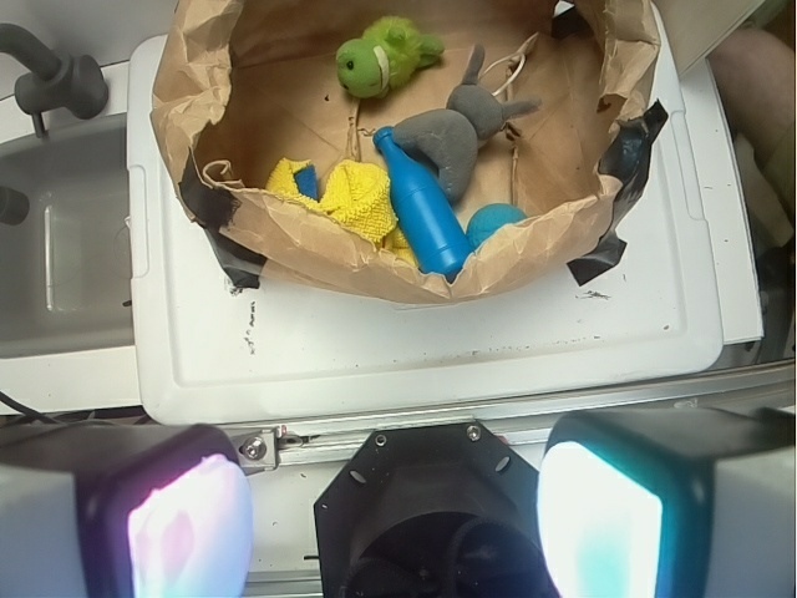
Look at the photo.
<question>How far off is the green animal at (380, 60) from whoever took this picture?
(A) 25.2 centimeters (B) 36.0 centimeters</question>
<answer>(A)</answer>
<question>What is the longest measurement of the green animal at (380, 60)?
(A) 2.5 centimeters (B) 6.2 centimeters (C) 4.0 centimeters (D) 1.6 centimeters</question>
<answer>(B)</answer>
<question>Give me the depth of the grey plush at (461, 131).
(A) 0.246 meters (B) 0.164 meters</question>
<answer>(A)</answer>
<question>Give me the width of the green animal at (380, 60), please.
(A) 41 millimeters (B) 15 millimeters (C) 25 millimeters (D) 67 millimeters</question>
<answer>(A)</answer>
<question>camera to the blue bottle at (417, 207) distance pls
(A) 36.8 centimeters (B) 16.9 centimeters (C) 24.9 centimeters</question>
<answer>(C)</answer>
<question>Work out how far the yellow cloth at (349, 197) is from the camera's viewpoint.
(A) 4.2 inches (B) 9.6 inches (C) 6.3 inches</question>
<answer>(B)</answer>
